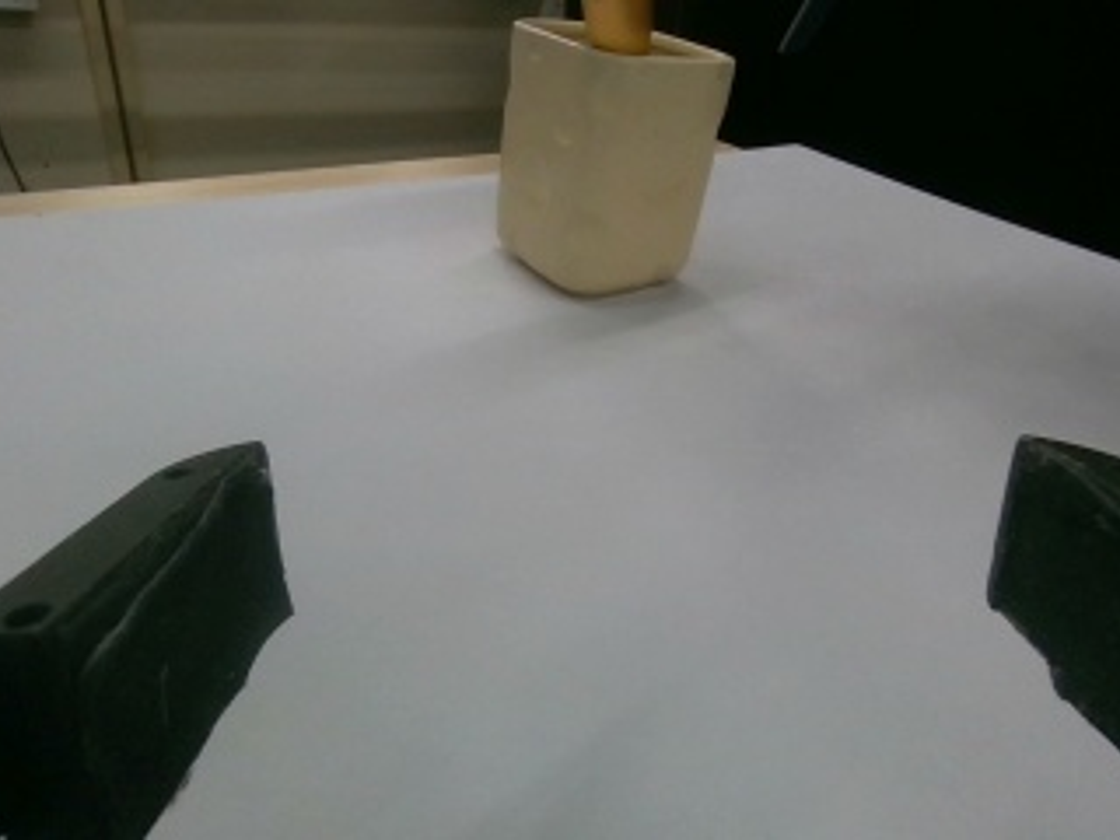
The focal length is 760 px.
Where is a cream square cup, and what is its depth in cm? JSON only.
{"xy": [614, 117], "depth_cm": 31.0}
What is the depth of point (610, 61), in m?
0.298
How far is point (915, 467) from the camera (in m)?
0.283
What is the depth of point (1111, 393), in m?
0.357
